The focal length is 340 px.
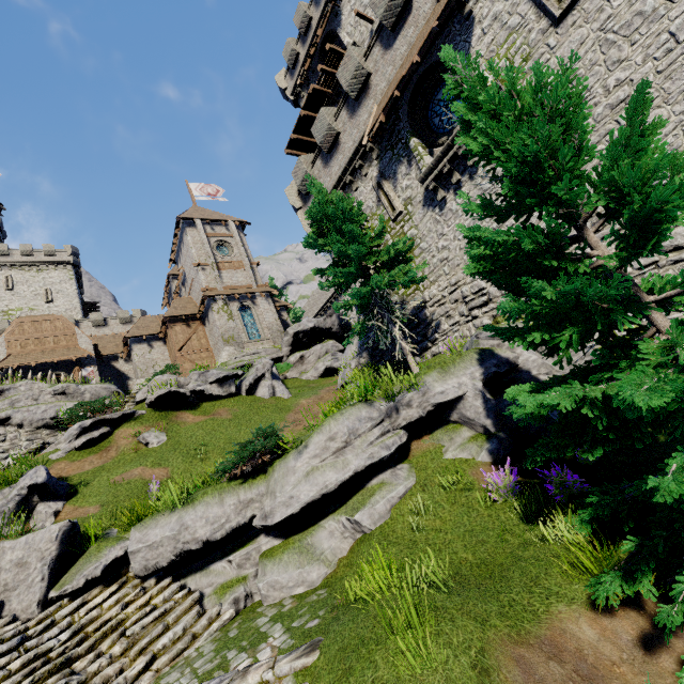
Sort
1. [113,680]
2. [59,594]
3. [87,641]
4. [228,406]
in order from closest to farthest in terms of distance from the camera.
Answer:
[113,680], [87,641], [59,594], [228,406]

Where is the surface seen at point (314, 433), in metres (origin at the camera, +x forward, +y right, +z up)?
(8.30, -0.66, -2.22)

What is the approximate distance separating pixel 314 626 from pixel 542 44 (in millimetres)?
16430

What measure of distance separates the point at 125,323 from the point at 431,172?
46173 mm

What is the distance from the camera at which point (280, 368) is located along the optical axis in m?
25.5

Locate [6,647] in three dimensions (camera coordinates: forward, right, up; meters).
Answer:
(6.52, -6.38, -5.81)

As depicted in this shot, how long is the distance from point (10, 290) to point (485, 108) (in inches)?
2466

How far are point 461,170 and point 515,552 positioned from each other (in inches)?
529

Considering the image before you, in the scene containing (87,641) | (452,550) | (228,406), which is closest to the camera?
(452,550)

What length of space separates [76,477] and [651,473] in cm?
1684

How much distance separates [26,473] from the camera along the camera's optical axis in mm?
10914

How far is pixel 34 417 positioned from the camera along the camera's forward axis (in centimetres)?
1884

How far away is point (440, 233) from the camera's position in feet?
48.8

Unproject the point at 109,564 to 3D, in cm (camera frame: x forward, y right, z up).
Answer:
(821, -558, -535)

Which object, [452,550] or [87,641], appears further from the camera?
[87,641]

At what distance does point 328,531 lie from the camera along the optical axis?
746cm

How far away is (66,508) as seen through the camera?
439 inches

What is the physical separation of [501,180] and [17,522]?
1514 cm

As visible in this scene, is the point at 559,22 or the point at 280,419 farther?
the point at 280,419

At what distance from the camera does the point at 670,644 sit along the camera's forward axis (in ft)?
11.1

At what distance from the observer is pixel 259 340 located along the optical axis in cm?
3103

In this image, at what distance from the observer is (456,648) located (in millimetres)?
3486

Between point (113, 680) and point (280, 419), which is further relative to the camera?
point (280, 419)
